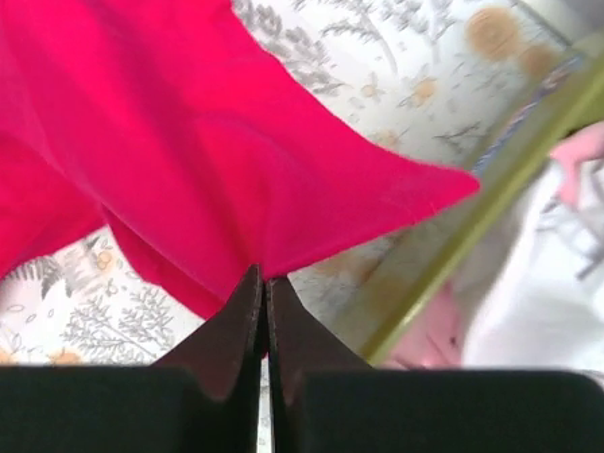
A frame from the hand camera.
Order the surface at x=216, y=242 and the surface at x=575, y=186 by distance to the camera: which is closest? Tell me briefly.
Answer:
The surface at x=216, y=242, I think.
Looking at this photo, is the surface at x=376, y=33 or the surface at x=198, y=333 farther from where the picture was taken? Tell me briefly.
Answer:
It would be the surface at x=376, y=33.
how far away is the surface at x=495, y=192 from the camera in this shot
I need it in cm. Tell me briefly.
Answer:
It's about 24.1 cm away.
